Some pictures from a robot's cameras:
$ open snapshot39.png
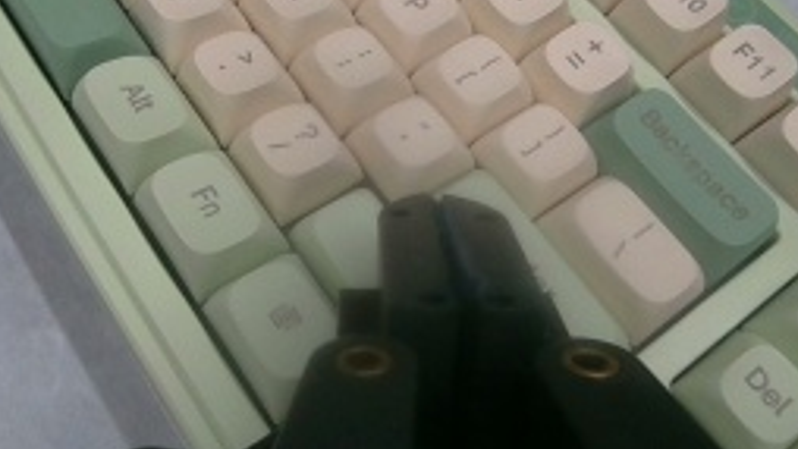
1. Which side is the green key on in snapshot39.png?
right
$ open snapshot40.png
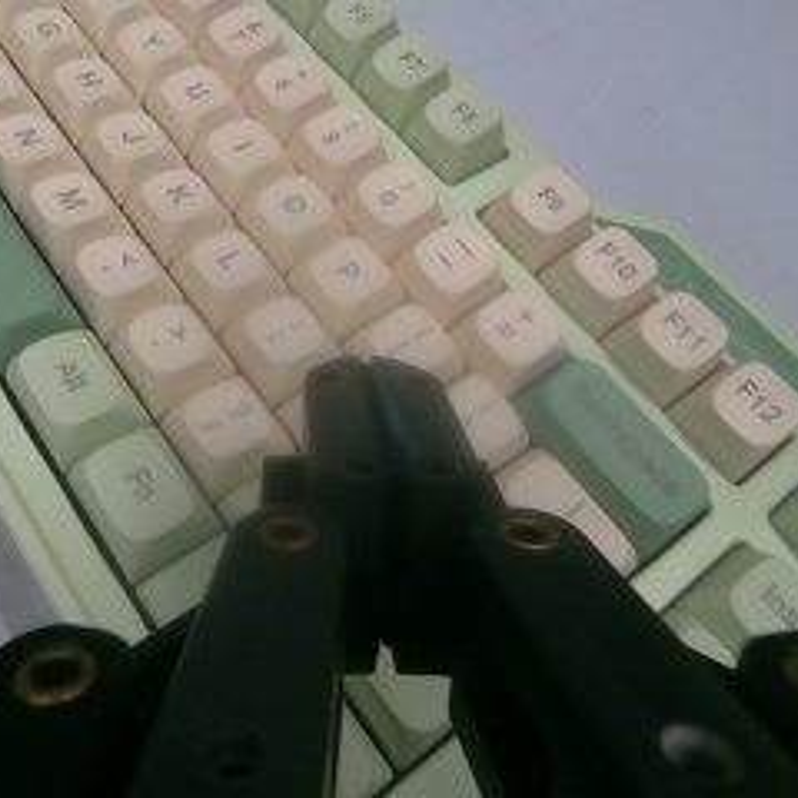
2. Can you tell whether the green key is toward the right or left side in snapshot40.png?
right
